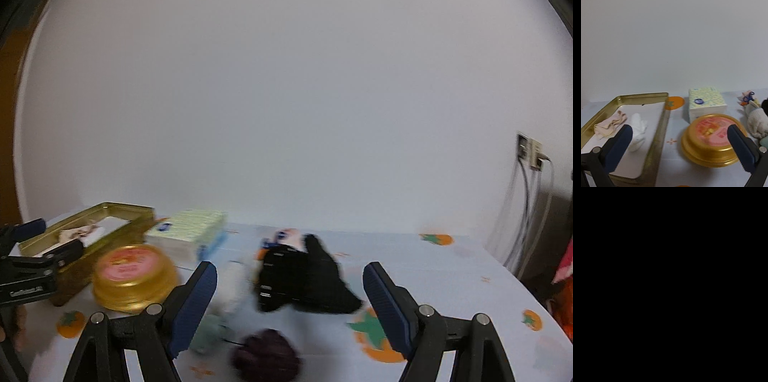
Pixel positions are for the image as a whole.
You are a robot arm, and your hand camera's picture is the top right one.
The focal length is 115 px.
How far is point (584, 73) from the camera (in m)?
0.418
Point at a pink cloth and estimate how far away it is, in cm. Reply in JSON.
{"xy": [610, 127], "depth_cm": 24.7}
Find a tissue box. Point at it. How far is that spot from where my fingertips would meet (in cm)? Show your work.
Where the fingertips would meet: at (679, 122), depth: about 13.1 cm
Tissue box: at (706, 103), depth: about 26.4 cm
Ahead = object depth - fingertip depth = 26.4 - 13.1 = 13.3 cm
Right of the fingertips: about 6.5 cm
Down from the fingertips: about -0.9 cm
Straight-line distance = sqrt(ahead^2 + right^2 + down^2) = sqrt(13.3^2 + 6.5^2 + (-0.9)^2) = 14.8 cm
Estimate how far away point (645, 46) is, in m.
0.382
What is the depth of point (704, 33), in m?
0.360
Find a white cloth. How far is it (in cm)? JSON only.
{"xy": [638, 131], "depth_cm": 21.8}
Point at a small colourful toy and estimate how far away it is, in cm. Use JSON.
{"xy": [747, 96], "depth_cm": 32.4}
